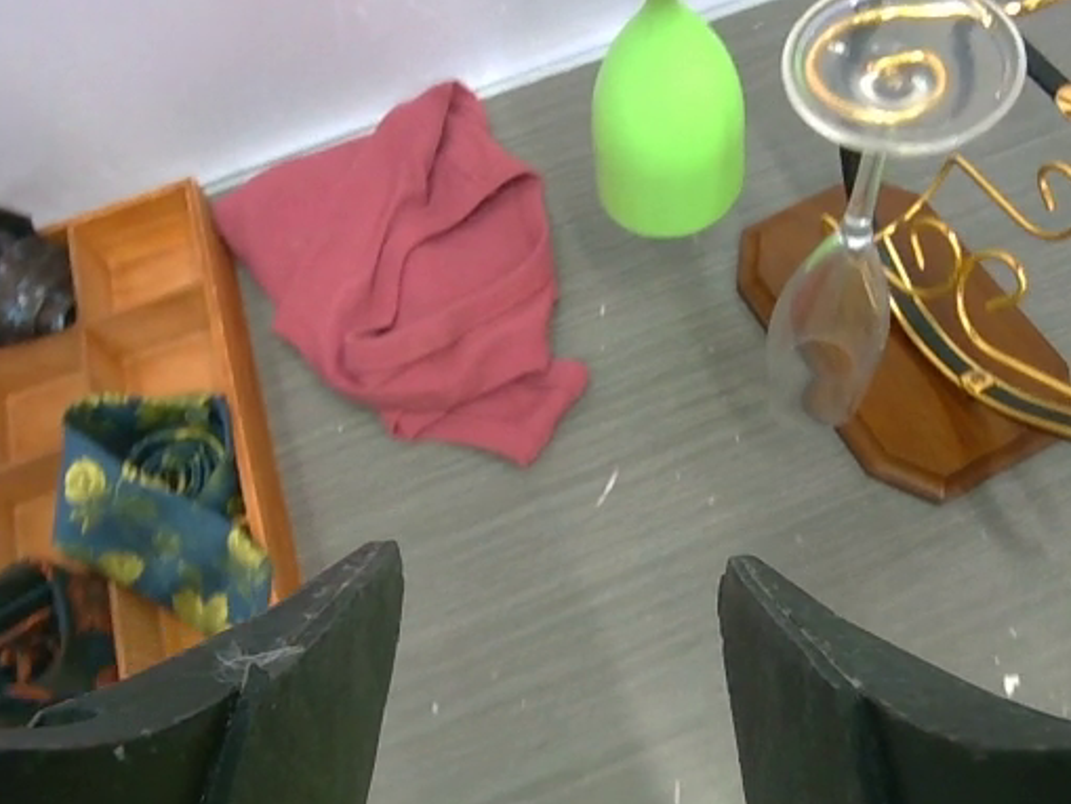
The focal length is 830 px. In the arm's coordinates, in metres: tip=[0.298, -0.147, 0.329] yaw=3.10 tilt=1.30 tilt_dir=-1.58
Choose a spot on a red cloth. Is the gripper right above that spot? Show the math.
Red cloth: pixel (394, 243)
Going straight down, the gripper lands at: (628, 737)
Gap right in the image ≈ -0.145 m
Gap up in the image ≈ 0.304 m
Image right, in the arm's axes = (cos(yaw), sin(yaw)) = (cos(3.10), sin(3.10)) = (-0.999, 0.042)
Image up, in the arm's axes = (-sin(yaw), cos(yaw)) = (-0.042, -0.999)
Move = gap right × image right + gap up × image up = -0.145 × (-0.999, 0.042) + 0.304 × (-0.042, -0.999) = (0.132, -0.310) m
Target = tip + move = (0.298, -0.147) + (0.132, -0.310) = (0.430, -0.457) m
Distance to move = √(0.132² + (-0.310)²) = 0.337 m
Lined up (within 0.02 m)? 0.337 ≥ 0.02, so no
